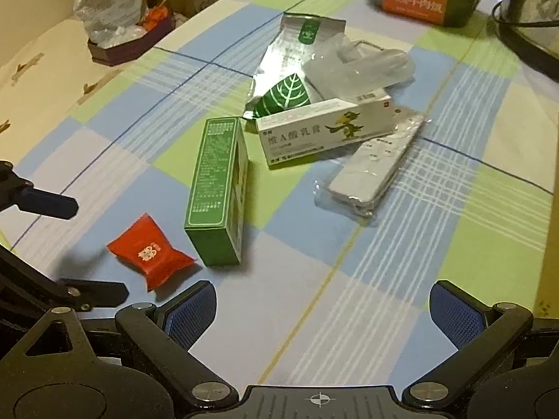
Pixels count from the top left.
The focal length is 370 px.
Imagine wiping the image blank with a sideways stroke beginning at the right border. Does the white remote vanish ahead of the centre point?
Options: yes | no
yes

Someone sees this photo directly on a screen. Which half, left or right, should they look at to find the white remote?
Options: right | left
right

